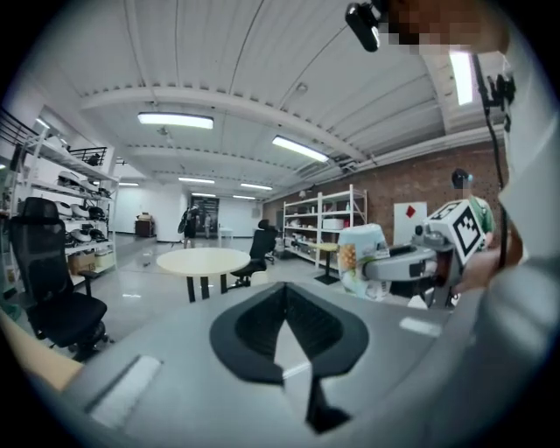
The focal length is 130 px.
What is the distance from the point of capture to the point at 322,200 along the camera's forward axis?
3409 millimetres

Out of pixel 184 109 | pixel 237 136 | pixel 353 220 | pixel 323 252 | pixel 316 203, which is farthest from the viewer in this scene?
pixel 316 203

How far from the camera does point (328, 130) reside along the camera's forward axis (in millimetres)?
2075

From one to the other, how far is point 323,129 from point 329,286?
2.816 meters

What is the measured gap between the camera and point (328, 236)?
11.928 feet

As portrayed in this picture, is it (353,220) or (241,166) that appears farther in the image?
(241,166)

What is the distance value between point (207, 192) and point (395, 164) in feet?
21.243

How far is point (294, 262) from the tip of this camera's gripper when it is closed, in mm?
3780

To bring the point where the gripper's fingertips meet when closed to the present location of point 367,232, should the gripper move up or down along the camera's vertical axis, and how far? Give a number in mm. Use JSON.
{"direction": "up", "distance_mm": 33}

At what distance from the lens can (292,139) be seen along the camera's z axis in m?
2.443

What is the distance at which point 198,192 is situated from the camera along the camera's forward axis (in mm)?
5247

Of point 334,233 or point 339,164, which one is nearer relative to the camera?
point 339,164

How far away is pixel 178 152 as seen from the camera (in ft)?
8.298

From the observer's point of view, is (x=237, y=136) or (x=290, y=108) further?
(x=237, y=136)

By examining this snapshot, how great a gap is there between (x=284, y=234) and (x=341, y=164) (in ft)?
10.341

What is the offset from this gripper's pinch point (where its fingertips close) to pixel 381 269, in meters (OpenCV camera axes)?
(0.113, 0.010, 0.019)

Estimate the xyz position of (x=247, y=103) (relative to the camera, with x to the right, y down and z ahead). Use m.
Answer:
(-0.450, -1.549, 1.442)

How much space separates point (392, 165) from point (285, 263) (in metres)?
3.499

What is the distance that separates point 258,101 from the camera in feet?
4.921

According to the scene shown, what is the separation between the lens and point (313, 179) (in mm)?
4022

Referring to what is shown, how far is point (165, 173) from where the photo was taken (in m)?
3.677

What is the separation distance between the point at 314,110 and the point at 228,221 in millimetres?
5502

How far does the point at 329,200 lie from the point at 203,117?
326.6 cm

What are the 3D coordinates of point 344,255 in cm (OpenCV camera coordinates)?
(8.8, 5.4, 16.6)

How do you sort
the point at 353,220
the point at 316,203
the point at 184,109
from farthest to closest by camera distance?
1. the point at 316,203
2. the point at 353,220
3. the point at 184,109

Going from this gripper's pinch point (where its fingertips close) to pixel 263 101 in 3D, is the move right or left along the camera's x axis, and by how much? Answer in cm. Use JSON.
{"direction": "left", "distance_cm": 23.8}

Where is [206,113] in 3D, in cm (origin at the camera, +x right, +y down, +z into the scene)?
(-116.9, -165.5, 161.4)
